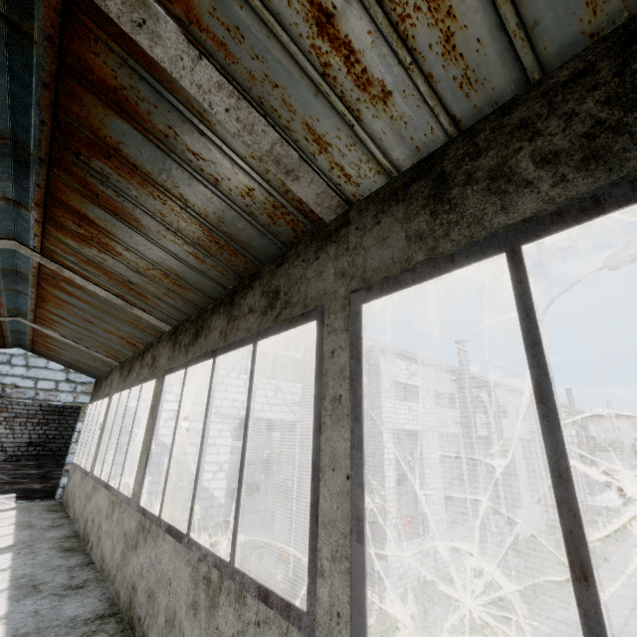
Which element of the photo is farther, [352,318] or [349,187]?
[349,187]

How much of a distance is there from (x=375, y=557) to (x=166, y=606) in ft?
42.1

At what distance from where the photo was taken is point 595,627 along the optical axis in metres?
0.76

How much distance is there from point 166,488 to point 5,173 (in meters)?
2.95

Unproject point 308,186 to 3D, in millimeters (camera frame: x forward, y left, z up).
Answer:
(1871, 61, 775)

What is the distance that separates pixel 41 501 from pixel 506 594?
1800cm

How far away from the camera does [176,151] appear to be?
1.93 metres

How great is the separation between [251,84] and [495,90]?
3.52 feet

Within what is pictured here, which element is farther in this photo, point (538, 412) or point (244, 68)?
point (244, 68)

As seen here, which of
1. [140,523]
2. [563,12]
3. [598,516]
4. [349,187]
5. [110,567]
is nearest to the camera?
[563,12]

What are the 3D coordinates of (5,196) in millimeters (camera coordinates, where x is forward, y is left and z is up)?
(2723, 2676, 1042)

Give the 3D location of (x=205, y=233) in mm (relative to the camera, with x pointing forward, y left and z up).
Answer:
(2484, 881, 664)

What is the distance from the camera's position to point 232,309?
286 centimetres

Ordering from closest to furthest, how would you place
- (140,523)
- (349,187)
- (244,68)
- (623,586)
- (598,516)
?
1. (244,68)
2. (349,187)
3. (140,523)
4. (623,586)
5. (598,516)

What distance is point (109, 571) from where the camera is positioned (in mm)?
3562

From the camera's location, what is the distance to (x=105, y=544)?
3.98m

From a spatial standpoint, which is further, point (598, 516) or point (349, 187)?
point (598, 516)

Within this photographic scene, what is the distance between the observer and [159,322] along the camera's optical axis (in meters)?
4.17

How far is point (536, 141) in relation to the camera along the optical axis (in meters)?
1.16

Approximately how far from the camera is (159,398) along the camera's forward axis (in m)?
3.84

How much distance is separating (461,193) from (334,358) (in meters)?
0.96

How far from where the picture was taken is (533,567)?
57.7ft

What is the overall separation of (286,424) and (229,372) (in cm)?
2303
